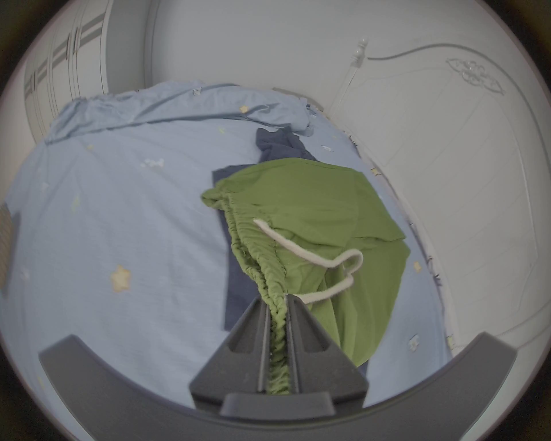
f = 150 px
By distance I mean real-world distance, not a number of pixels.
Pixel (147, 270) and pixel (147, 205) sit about 11 cm from each other.
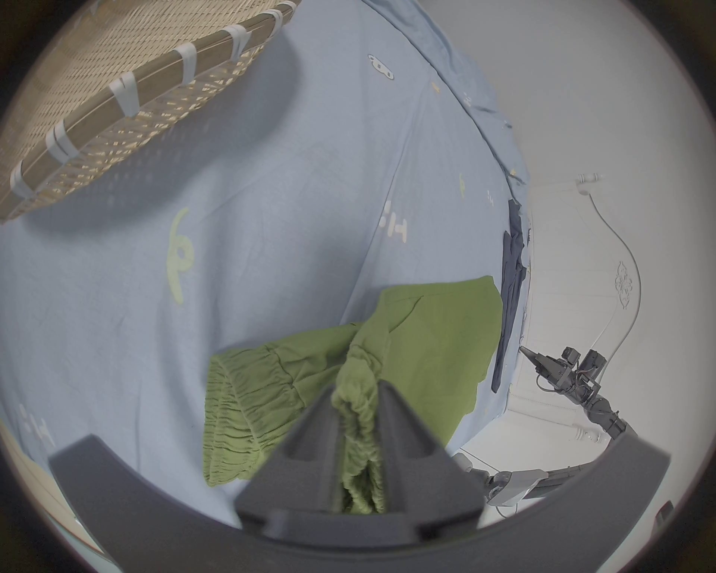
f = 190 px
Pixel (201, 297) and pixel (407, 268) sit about 19 cm from each other.
